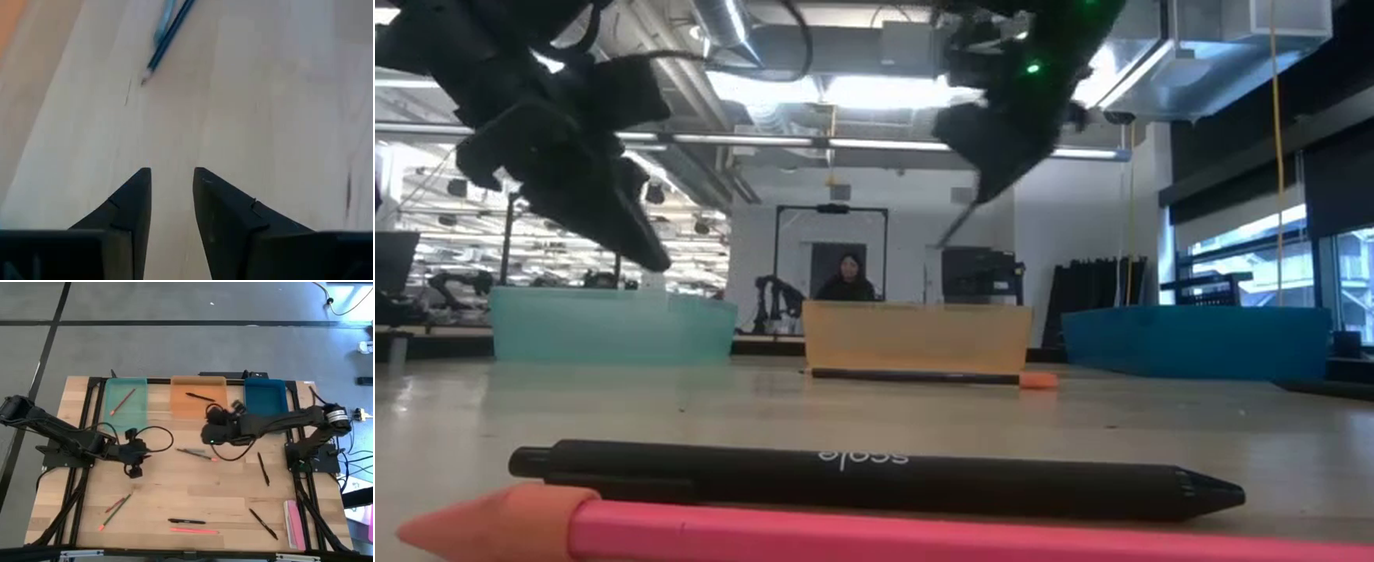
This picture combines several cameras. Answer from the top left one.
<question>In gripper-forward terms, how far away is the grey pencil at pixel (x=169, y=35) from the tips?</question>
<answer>15cm from the fingertips.</answer>
